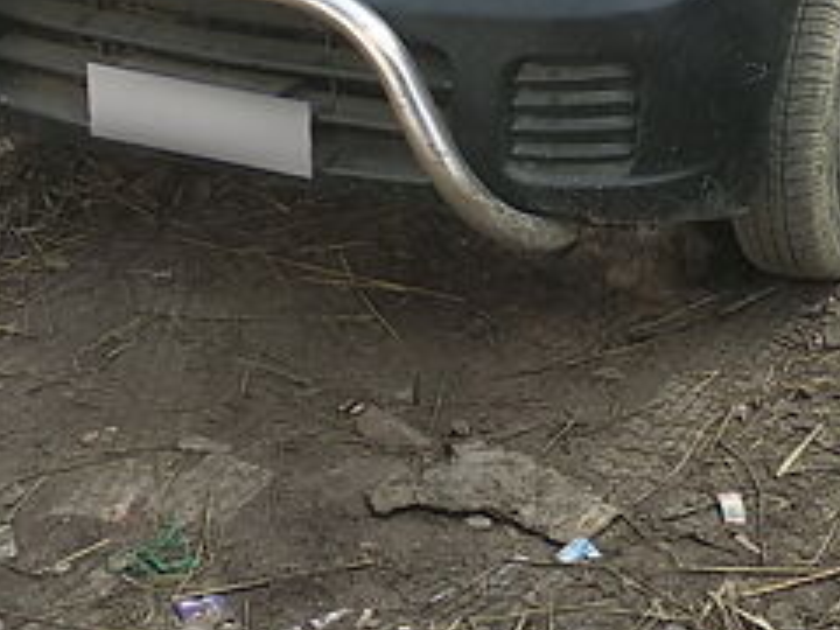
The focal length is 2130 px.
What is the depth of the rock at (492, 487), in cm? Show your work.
Endpoints: (378, 482), (616, 520)
Actual size ~ 38.1 cm
Apparent size = sqrt((616 - 378)**2 + (520 - 482)**2) = 241 px
Depth = focal length * actual size / apparent size = 2130 * 38.1 / 241 = 336.7 cm
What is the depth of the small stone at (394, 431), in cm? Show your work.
Endpoints: (350, 412), (435, 452)
Actual size ~ 15.7 cm
Apparent size = sqrt((435 - 350)**2 + (452 - 412)**2) = 94 px
Depth = focal length * actual size / apparent size = 2130 * 15.7 / 94 = 355.8 cm
